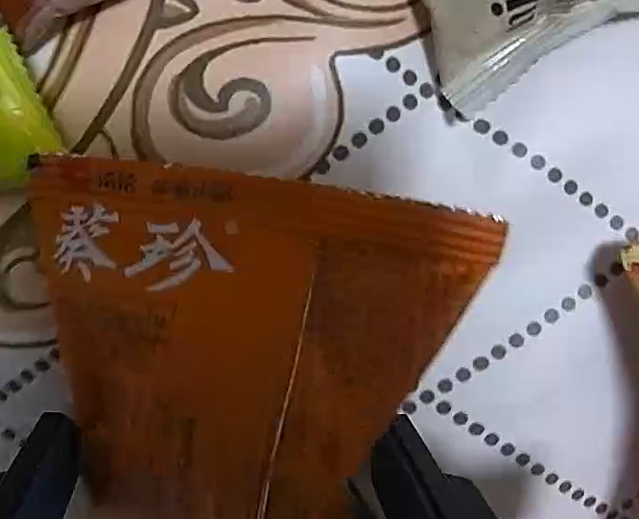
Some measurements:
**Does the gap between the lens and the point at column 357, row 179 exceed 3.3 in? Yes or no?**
Yes.

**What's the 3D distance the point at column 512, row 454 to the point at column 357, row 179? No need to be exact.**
3 in.

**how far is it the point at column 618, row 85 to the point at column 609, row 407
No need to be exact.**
3 in.

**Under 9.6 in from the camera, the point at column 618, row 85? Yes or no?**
Yes.

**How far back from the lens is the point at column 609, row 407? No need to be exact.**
5 in.

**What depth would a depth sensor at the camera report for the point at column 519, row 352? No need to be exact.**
5 in.

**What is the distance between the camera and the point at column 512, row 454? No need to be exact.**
5 in.

